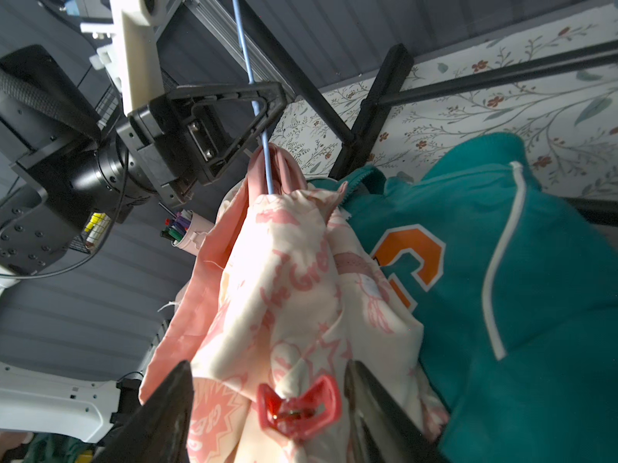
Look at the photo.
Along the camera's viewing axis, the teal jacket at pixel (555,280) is 14.8 centimetres out.
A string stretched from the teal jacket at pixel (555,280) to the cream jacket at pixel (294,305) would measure 13.0 centimetres.
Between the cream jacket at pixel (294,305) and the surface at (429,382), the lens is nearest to the cream jacket at pixel (294,305).
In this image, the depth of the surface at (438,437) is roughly 15.6 centimetres.
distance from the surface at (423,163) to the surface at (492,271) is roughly 26.3 centimetres
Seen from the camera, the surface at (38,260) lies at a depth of 20.4 centimetres.
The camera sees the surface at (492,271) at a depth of 16.3 centimetres.
